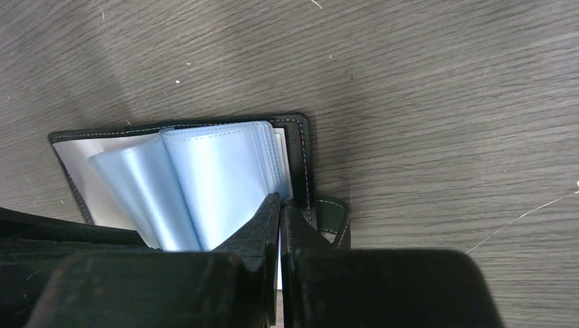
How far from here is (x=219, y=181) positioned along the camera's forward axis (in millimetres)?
155

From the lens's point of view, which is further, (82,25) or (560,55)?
(82,25)

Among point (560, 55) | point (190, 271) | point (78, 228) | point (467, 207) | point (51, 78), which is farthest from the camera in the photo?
point (51, 78)

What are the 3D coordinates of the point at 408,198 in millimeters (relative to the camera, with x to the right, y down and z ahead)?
(54, 16, 135)

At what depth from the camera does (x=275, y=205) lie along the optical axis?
0.13 metres

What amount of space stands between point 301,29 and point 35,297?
161mm

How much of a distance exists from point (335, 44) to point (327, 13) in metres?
0.01

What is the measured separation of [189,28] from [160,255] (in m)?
0.13

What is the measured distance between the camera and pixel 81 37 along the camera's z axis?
158mm

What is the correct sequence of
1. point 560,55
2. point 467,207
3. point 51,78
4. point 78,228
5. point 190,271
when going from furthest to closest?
point 51,78
point 78,228
point 467,207
point 560,55
point 190,271

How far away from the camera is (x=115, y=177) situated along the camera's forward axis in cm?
17.1

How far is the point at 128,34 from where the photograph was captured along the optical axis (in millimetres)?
149

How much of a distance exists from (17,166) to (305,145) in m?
0.23

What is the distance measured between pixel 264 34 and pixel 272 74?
0.055 feet

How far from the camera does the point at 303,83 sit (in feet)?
0.43

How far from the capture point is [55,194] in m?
0.21

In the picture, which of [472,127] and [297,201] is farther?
[297,201]

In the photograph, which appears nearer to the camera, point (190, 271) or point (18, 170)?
point (190, 271)

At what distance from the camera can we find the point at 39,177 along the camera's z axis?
213 millimetres

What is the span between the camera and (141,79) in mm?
156

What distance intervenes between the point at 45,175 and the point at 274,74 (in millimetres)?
193

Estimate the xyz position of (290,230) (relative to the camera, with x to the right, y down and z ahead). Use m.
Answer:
(0.000, 0.022, 0.096)

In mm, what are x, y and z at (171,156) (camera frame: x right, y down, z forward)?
(-65, -4, 162)
